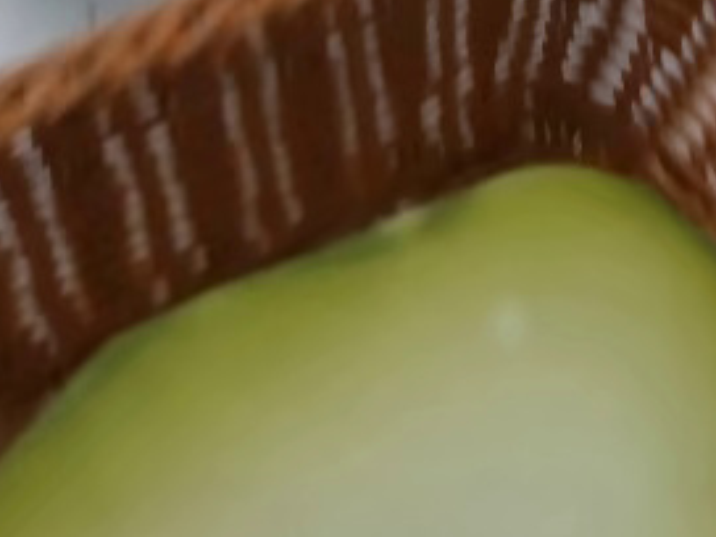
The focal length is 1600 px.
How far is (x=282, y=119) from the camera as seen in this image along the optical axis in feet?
0.943

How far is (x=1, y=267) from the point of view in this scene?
0.269 metres

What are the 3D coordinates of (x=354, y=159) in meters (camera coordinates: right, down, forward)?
(-0.001, -0.021, 0.309)

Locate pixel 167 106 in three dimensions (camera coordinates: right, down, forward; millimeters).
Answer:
(-32, -27, 266)

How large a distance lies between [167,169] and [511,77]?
80 mm

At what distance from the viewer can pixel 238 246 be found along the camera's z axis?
305 millimetres

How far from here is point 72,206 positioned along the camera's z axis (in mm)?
270

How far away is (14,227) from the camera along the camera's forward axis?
26.5 centimetres

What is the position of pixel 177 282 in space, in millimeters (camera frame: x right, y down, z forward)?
(-34, 3, 302)

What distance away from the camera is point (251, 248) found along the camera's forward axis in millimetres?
308

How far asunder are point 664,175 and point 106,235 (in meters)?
0.117

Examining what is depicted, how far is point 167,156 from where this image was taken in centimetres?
27.5

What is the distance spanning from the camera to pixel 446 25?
29.7 centimetres

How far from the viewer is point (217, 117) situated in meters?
0.276
